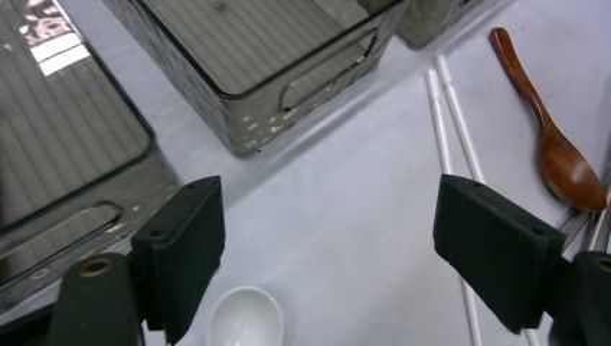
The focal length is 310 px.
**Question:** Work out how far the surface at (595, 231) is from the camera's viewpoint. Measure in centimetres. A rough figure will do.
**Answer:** 23

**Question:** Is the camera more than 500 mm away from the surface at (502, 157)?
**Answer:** no

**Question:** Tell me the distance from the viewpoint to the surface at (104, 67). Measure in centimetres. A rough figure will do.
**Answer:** 23

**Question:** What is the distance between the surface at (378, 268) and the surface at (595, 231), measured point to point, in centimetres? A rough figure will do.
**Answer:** 17

